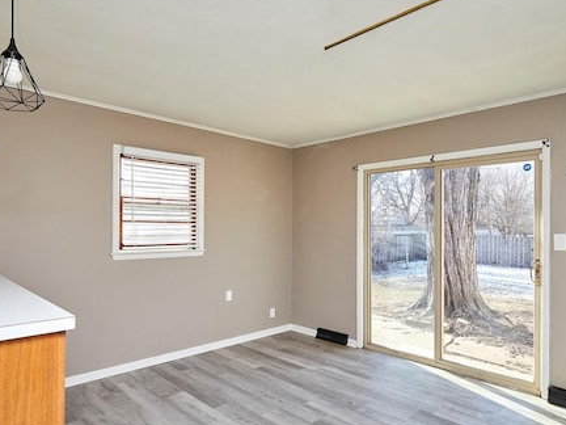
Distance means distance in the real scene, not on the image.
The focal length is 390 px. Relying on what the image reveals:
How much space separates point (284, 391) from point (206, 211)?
210 centimetres

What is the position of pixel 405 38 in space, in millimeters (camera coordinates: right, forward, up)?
(728, 2264, 1020)

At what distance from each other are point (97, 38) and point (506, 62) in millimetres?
2580

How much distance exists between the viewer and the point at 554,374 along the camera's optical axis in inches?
114

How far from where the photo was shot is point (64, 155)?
142 inches

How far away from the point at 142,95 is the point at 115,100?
333mm

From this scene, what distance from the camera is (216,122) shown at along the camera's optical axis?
4.29 meters

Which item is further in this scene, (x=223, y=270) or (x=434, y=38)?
(x=223, y=270)

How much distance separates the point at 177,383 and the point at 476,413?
2482 millimetres

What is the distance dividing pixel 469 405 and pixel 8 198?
3.98m

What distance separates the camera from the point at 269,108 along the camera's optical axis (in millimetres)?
3706

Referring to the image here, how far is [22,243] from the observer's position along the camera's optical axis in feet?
11.1

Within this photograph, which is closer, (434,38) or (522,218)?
(434,38)

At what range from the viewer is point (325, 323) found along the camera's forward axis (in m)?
4.79

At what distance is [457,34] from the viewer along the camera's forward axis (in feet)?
7.17

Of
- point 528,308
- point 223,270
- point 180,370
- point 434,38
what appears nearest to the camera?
point 434,38

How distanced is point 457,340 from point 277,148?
314 cm

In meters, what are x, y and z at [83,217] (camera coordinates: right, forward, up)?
(-1.75, 3.68, -0.05)

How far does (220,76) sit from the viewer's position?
9.79 feet

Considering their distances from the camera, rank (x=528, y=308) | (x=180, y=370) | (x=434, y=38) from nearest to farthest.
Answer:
(x=434, y=38)
(x=528, y=308)
(x=180, y=370)

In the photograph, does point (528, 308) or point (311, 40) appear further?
point (528, 308)

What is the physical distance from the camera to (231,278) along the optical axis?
4.67m

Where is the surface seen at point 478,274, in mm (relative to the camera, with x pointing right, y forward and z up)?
(1837, 3463, -583)
